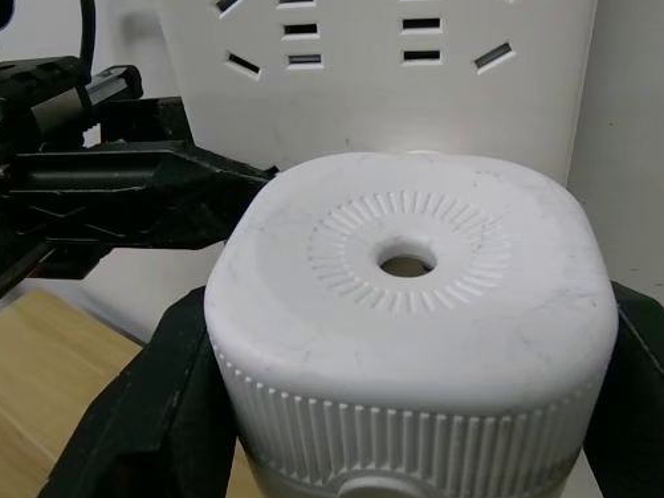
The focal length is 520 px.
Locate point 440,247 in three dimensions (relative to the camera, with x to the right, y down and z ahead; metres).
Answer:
(0.016, 0.000, 0.076)

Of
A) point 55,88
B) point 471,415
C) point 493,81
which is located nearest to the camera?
point 471,415

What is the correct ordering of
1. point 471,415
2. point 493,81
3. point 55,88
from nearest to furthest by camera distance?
point 471,415 < point 493,81 < point 55,88

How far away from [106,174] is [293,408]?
0.082 m

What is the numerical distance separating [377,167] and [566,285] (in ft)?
0.124

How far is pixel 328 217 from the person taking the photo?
0.082m

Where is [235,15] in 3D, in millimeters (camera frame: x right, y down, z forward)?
(-18, -45, 98)

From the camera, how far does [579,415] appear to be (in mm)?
62

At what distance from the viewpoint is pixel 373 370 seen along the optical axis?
0.193ft

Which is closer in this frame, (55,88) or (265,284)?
(265,284)

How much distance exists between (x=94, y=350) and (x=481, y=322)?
530mm

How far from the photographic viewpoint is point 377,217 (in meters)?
0.082

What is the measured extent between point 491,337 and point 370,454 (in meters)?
0.021

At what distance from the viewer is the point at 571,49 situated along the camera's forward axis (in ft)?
0.287

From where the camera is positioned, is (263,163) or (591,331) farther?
(263,163)

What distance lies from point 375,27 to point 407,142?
2.3 centimetres

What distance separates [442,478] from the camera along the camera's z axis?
63 millimetres

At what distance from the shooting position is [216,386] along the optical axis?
72 millimetres

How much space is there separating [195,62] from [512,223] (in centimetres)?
7.2

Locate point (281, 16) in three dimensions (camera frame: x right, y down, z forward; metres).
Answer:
(-0.009, -0.044, 0.096)

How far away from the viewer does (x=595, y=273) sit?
6.9 cm

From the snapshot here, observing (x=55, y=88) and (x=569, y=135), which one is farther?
(x=55, y=88)

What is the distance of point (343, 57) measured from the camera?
9.8 cm
